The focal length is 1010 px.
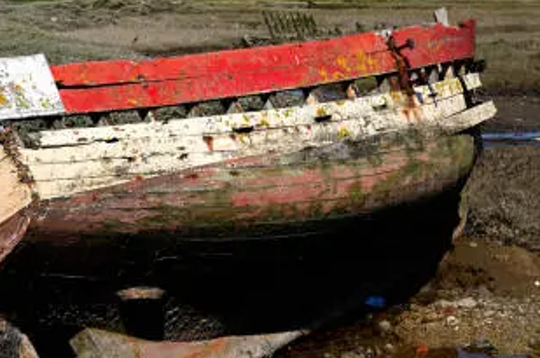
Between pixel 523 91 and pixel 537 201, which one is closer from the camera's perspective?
pixel 537 201

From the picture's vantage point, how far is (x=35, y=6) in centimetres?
3874

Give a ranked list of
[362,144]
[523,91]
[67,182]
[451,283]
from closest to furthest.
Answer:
[67,182] < [362,144] < [451,283] < [523,91]

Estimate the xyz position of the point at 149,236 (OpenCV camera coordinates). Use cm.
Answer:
(-77, 37, 643)

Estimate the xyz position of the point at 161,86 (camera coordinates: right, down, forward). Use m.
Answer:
(-0.70, -0.60, 6.61)

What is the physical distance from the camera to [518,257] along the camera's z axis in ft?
31.7

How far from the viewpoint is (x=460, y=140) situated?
8.47 m

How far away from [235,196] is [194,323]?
1.08 metres

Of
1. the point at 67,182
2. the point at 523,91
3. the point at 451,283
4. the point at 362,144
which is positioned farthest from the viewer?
the point at 523,91

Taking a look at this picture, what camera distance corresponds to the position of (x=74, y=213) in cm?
612

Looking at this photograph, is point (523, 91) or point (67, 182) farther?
point (523, 91)

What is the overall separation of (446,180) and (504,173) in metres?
4.86

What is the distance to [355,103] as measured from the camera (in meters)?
7.72

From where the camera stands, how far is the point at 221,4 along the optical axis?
5216 centimetres

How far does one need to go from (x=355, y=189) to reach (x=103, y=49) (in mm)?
13733

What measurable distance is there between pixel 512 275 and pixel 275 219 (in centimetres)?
336

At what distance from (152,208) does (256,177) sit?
30.2 inches

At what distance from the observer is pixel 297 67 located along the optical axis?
736 cm

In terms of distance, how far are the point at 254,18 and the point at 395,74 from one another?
109 ft

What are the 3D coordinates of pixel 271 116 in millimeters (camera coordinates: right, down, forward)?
(10, -432, 7047)

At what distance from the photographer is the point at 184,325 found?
707cm

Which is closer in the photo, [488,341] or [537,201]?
[488,341]

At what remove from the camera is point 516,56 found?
24937 mm
